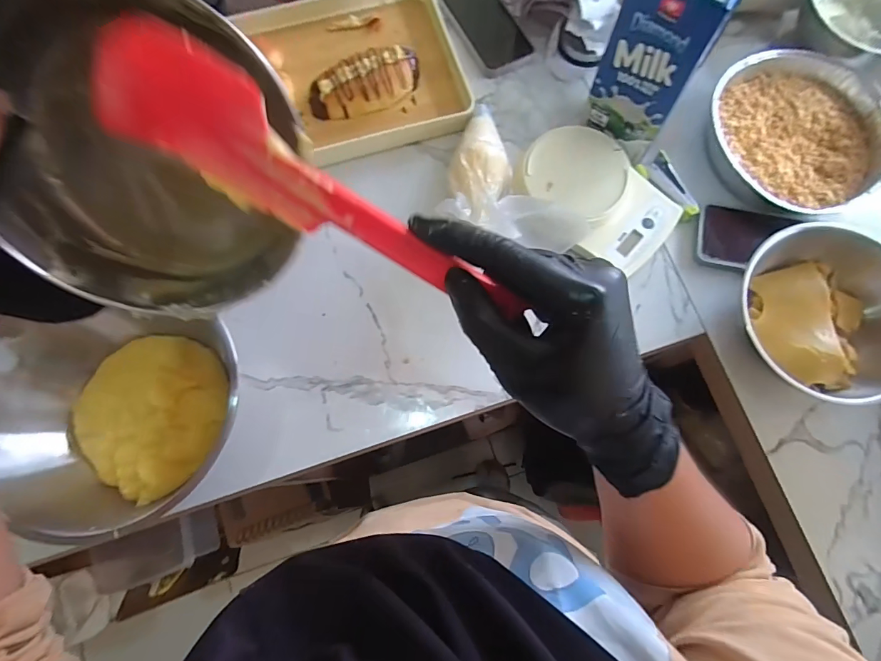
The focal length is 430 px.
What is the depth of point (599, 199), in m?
0.494
